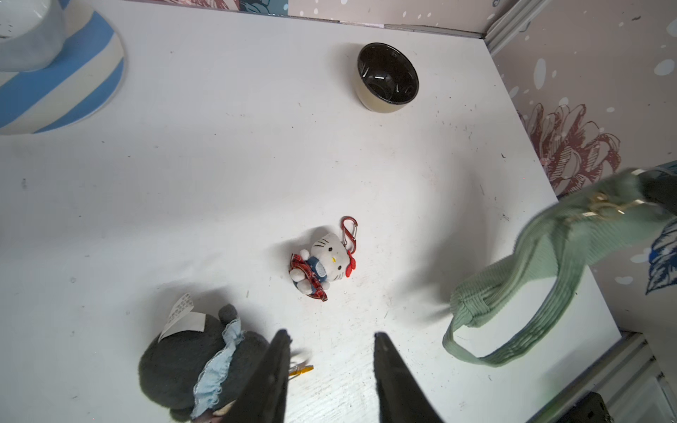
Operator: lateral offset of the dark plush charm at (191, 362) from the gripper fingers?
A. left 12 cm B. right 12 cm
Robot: A.
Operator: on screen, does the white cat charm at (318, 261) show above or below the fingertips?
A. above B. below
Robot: A.
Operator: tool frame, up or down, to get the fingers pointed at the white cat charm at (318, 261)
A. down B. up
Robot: A.
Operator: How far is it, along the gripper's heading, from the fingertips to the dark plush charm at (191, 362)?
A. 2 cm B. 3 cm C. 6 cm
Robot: C.
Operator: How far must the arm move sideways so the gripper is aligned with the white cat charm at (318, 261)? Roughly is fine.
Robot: Left 2 cm.
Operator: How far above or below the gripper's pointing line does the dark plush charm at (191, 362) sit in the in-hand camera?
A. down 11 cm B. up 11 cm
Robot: A.
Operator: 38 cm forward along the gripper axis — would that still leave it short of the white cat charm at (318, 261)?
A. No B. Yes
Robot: A.
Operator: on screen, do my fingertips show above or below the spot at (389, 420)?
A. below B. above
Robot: B.
